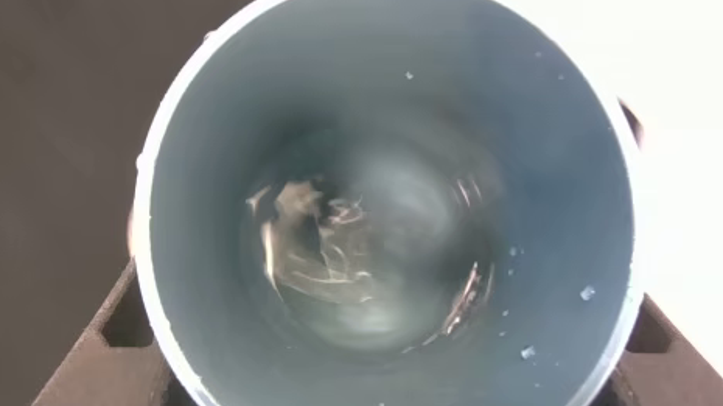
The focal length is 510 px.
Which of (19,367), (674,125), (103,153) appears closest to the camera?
(19,367)

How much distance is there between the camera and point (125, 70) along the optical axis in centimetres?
34.5

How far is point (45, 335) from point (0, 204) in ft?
0.284

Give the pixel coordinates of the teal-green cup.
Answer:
(391, 210)

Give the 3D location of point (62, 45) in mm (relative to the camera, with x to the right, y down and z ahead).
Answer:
(-204, -107, 333)

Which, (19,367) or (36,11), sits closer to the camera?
(19,367)

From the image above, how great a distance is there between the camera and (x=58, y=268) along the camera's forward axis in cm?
30.5

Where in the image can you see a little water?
(350,266)

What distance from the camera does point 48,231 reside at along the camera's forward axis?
1.007 feet

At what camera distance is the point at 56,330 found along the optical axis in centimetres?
29.7

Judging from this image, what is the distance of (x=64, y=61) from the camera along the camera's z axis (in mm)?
331

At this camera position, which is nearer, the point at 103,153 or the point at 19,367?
the point at 19,367

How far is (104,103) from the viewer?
0.336 meters

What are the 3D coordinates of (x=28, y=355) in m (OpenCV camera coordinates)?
(-0.201, 0.092, 0.289)

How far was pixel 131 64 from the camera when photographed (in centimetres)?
34.7

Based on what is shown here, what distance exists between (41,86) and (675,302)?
535 millimetres

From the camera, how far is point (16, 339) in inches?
11.35

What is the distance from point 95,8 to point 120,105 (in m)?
0.073

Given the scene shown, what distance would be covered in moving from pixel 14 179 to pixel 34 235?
0.038m
